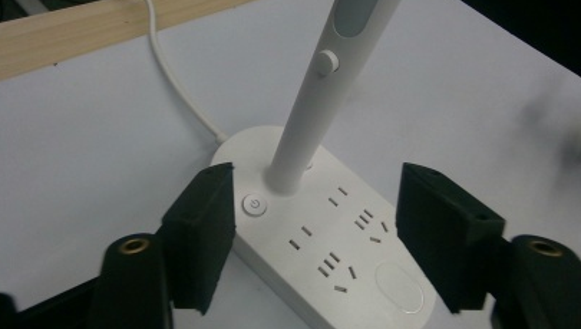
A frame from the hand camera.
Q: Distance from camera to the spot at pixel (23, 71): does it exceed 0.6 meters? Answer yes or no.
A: no
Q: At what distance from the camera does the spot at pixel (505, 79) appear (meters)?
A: 0.435 meters.
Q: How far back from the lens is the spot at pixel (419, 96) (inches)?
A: The spot at pixel (419, 96) sits about 14.3 inches away.
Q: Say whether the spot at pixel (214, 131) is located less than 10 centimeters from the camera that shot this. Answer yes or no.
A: no
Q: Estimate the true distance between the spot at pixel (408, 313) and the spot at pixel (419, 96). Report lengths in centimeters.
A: roughly 25.5 centimeters
